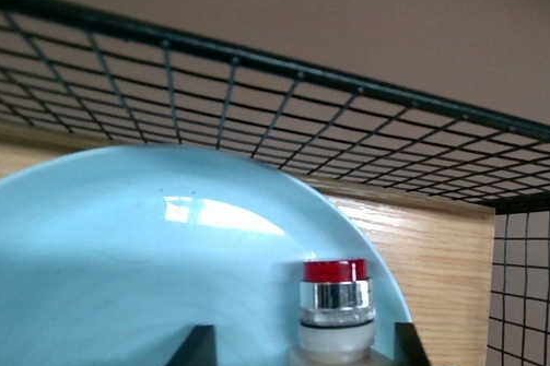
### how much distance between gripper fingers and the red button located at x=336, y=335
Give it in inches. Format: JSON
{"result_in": 1}

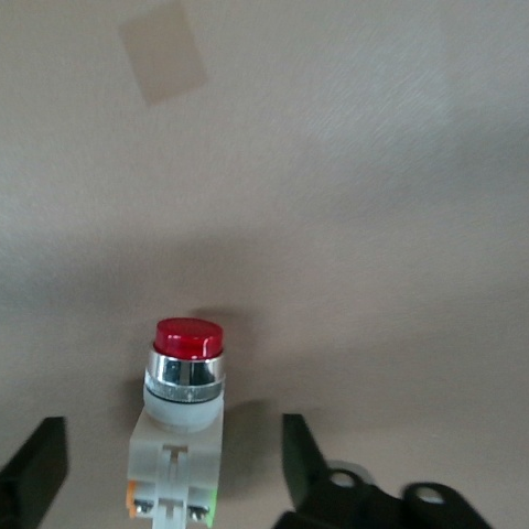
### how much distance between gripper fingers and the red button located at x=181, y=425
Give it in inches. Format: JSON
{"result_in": 1}

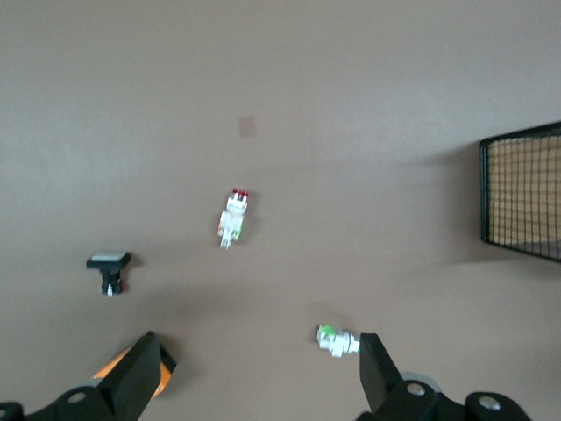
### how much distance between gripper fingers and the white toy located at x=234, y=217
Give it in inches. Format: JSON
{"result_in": 13}

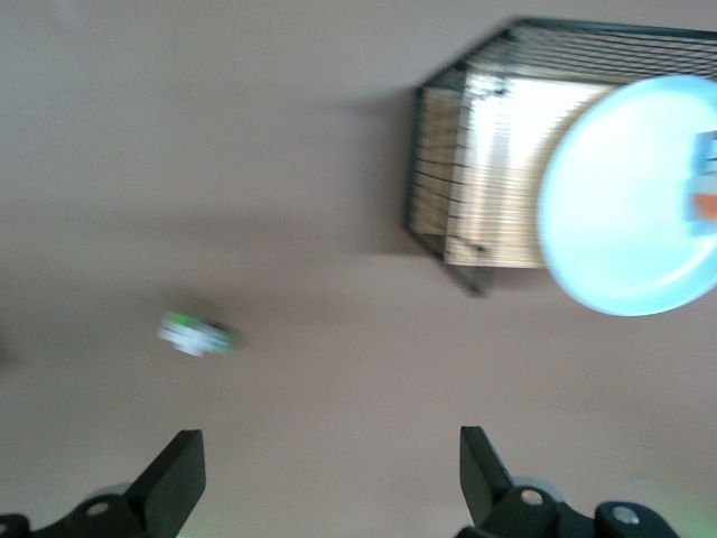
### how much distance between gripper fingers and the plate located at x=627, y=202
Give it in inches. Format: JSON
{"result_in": 12}

